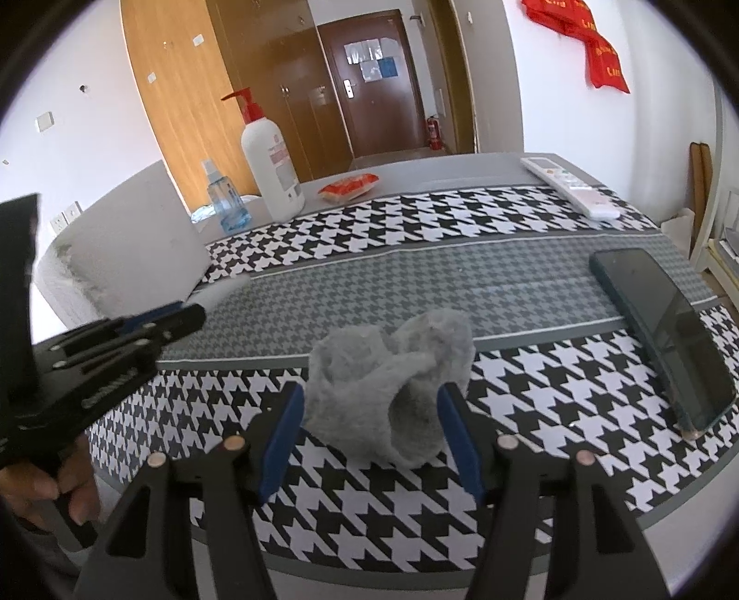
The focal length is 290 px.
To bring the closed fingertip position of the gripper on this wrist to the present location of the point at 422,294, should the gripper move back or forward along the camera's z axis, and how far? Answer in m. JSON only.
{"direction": "forward", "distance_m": 0.061}

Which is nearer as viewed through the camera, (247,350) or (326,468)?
(326,468)

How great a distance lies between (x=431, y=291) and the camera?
0.19 m

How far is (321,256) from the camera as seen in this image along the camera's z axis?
257 millimetres

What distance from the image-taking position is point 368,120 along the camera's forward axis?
290.1 cm

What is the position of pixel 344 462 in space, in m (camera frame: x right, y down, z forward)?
(-0.012, 0.071, 0.122)

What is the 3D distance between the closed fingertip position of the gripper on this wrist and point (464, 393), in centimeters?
4.5

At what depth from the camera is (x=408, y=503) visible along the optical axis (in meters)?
0.10

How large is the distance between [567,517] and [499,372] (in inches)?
3.77

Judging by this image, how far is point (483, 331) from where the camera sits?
15.7 centimetres

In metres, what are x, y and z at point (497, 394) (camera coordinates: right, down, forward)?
(0.064, 0.040, 0.128)

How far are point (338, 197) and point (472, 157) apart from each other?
0.24m

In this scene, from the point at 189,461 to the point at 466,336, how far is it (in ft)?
0.44

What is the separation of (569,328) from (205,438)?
0.771ft

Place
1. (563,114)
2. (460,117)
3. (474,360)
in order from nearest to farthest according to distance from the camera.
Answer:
(474,360) < (563,114) < (460,117)

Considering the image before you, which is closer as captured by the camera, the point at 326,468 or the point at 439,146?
the point at 326,468

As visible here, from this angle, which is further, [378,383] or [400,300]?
[400,300]

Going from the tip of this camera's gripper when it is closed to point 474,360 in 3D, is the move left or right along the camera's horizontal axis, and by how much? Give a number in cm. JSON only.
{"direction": "right", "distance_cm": 5.6}

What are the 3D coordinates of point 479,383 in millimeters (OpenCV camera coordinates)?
(56, 36, 135)

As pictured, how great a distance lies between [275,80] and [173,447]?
1.98m

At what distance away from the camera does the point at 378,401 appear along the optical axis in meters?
0.11

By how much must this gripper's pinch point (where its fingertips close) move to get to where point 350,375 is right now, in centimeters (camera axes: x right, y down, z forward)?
(-1.1, -0.7, 0.5)

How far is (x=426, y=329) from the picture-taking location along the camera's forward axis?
0.15 metres

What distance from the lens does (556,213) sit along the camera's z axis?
231 mm

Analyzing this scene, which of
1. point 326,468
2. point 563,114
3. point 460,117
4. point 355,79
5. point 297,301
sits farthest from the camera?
point 355,79

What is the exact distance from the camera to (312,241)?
0.28 m

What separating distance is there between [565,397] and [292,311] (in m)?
0.19
